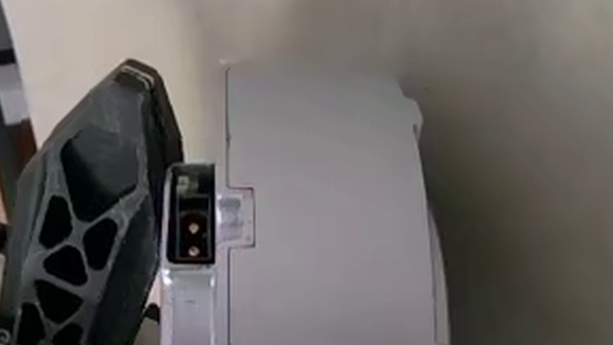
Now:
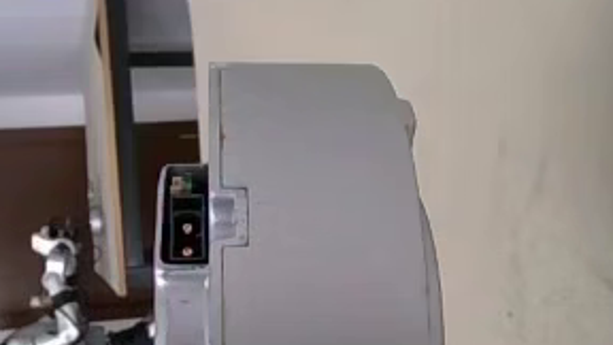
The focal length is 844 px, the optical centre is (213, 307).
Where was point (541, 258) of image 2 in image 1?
hidden
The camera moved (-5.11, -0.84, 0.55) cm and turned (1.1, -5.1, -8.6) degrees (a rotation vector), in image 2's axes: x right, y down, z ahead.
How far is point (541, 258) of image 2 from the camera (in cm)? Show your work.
Same point in image 1: hidden, so can't triangulate
Estimated depth ≈ 22.8 cm
